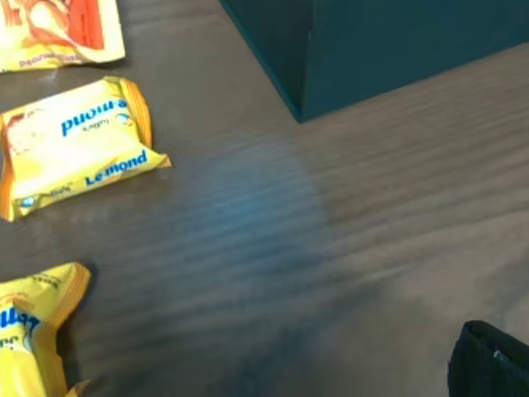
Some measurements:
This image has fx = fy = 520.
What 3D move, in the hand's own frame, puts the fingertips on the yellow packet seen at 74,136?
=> 6.1cm to the left / 2.2cm down / 14.9cm forward
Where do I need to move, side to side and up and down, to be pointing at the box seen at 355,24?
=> 6.3cm to the right / 2.8cm up
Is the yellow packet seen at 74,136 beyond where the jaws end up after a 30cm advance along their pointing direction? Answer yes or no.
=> no
